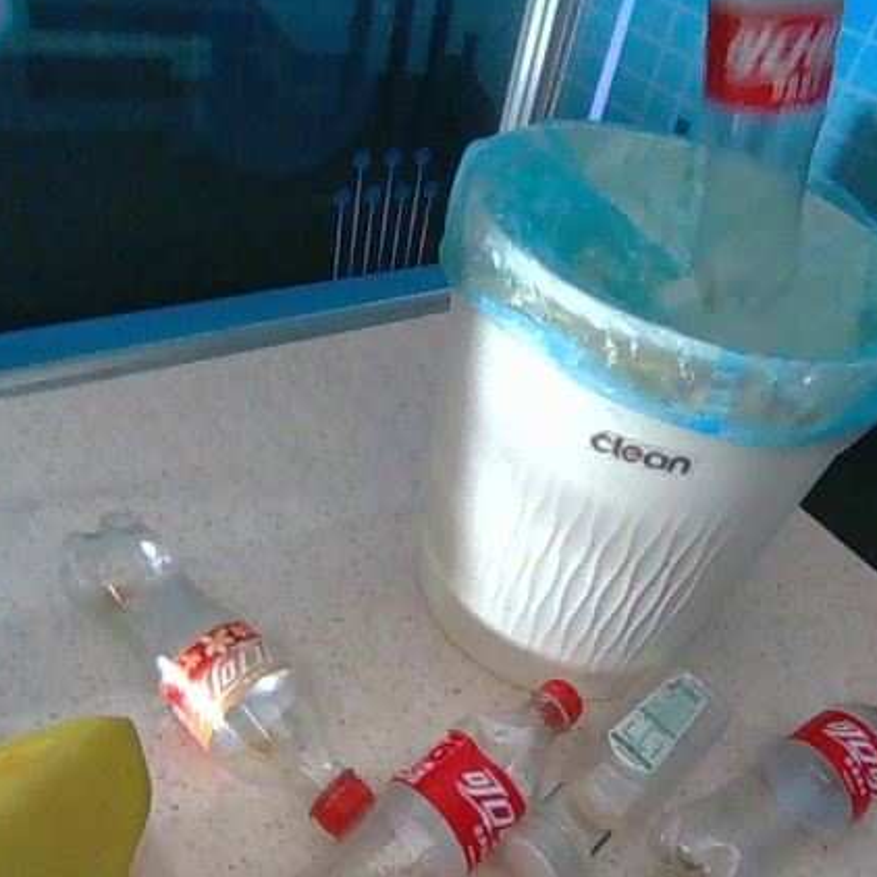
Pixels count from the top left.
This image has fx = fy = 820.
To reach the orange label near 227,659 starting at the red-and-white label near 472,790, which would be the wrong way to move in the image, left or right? right
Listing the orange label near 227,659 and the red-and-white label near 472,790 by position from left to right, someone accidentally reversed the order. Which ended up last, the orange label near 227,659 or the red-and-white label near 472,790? the orange label
